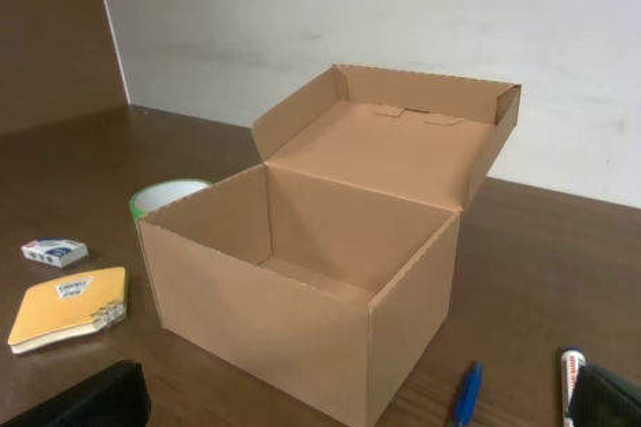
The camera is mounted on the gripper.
Input: To approach the yellow spiral notepad from its side facing toward the gripper, should you come in from the right or left, in the camera's view?
(a) left (b) right
Output: b
Input: Moving sideways, through which edge could the yellow spiral notepad leave the frame only after the longer trip: left or right?
(a) left (b) right
Output: b
